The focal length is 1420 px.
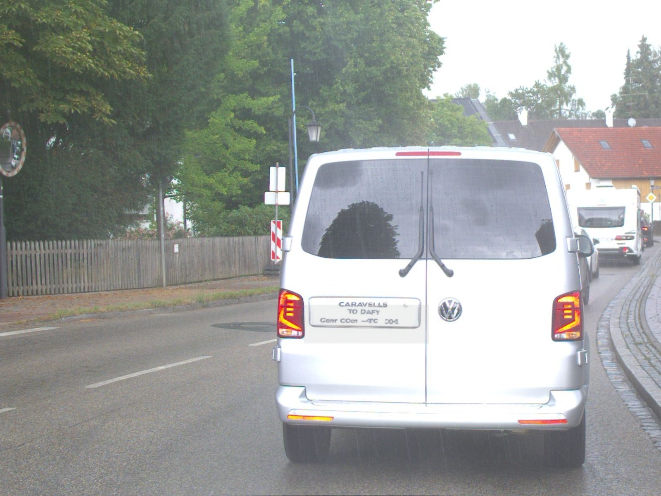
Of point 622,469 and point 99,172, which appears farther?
point 99,172

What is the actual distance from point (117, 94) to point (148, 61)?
38.3 inches

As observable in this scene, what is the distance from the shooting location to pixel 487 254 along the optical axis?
7.90 m

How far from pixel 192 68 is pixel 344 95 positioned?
18.0 m

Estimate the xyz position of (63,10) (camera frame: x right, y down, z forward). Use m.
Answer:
(-4.26, -3.76, 22.64)

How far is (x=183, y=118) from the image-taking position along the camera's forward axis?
90.2 feet

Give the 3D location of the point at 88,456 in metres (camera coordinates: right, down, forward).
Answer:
(-1.58, 1.35, 9.28)

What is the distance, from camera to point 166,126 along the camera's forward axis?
28355 millimetres

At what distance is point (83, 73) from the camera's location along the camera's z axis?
2449cm

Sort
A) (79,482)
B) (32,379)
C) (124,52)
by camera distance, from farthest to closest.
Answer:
(124,52) → (32,379) → (79,482)

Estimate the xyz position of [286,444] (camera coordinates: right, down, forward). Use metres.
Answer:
(-0.25, 1.10, 7.98)

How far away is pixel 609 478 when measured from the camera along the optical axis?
25.7 ft

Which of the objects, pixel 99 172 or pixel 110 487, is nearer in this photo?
pixel 110 487

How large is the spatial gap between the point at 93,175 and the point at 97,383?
13.8 metres

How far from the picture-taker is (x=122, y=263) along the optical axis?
27.7 meters

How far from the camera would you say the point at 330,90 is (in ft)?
153

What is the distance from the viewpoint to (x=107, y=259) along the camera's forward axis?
2723 cm

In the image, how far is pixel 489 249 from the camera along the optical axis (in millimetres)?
7826

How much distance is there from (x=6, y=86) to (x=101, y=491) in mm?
19110

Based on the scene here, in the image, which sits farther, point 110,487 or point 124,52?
point 124,52

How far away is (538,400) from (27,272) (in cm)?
1893

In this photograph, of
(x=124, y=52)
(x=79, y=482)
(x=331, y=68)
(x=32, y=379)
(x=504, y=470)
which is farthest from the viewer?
(x=331, y=68)

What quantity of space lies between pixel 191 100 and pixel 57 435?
690 inches
